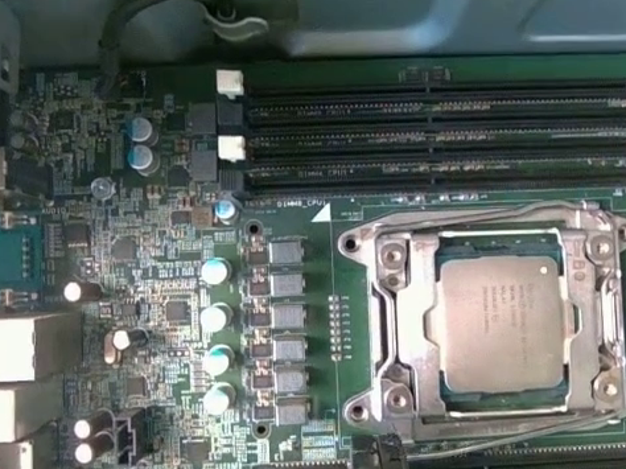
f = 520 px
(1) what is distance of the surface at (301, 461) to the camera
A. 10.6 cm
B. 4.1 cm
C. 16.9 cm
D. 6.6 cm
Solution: C.
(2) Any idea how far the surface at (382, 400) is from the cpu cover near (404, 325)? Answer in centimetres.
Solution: 2.5 cm
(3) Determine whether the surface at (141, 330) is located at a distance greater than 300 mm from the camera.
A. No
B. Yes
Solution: A.
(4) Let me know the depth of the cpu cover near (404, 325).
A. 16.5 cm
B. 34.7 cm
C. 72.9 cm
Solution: A.
